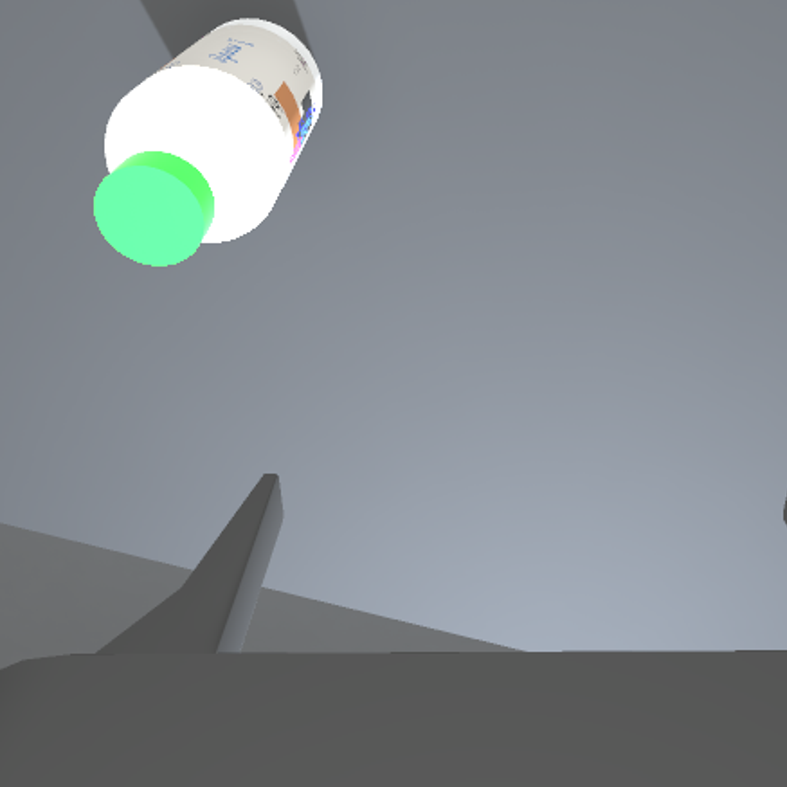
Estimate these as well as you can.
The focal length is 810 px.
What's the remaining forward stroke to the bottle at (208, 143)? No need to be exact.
About 15 cm, forward only.

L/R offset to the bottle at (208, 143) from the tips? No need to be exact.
About 9 cm left.

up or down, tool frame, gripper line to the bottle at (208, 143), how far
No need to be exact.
2 cm up relative to the gripper axis.

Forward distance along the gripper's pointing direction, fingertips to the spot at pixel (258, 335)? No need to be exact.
I'd say 28 cm.

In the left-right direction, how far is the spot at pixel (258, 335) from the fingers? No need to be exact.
Something like 12 cm left.

